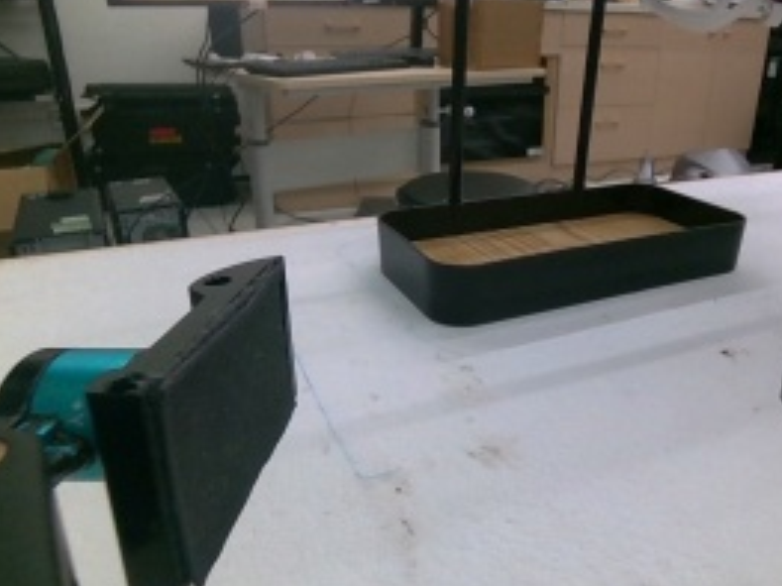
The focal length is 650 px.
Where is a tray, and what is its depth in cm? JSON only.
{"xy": [521, 275], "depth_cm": 30.2}
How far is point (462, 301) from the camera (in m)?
0.296
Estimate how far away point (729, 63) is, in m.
3.291
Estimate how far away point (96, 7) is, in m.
2.522
